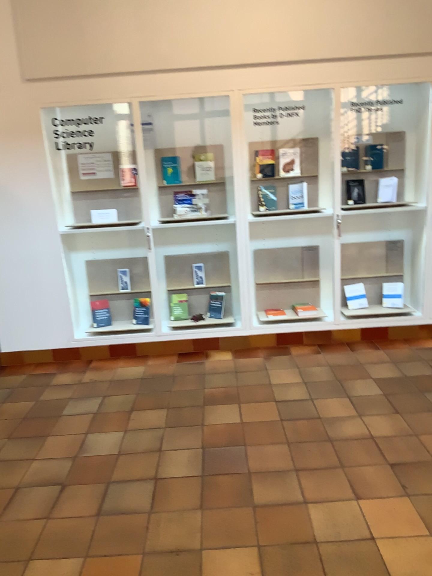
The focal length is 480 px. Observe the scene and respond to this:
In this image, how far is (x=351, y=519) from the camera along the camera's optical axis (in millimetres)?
2160

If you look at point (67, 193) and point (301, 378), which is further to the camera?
point (67, 193)

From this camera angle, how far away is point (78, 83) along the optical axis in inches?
146

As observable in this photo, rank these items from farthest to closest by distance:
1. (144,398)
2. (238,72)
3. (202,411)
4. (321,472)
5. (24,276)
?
(24,276)
(238,72)
(144,398)
(202,411)
(321,472)

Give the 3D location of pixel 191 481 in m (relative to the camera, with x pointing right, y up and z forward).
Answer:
(-0.12, -1.04, 2.49)

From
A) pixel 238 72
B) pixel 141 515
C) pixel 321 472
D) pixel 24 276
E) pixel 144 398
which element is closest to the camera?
pixel 141 515

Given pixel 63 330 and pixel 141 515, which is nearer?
pixel 141 515

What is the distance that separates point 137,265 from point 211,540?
2785 mm

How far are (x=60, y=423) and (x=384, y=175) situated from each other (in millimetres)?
3310

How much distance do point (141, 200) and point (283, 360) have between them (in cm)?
185

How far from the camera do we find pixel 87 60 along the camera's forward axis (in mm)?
3652

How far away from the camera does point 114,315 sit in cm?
452

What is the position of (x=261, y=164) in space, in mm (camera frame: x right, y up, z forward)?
(406, 1037, 4223)

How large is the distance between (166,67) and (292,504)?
313 cm

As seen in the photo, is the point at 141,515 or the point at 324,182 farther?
the point at 324,182

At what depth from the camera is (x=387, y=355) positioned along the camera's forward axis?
3.90 m

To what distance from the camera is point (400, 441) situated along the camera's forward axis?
2.73 meters

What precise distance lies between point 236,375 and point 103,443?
122 cm

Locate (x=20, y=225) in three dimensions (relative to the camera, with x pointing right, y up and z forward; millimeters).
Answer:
(-1621, 472, 3980)

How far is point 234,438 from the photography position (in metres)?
2.86

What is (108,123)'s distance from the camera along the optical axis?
4.18 meters

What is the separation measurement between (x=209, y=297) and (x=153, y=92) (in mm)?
1845

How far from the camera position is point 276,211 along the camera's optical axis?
169 inches
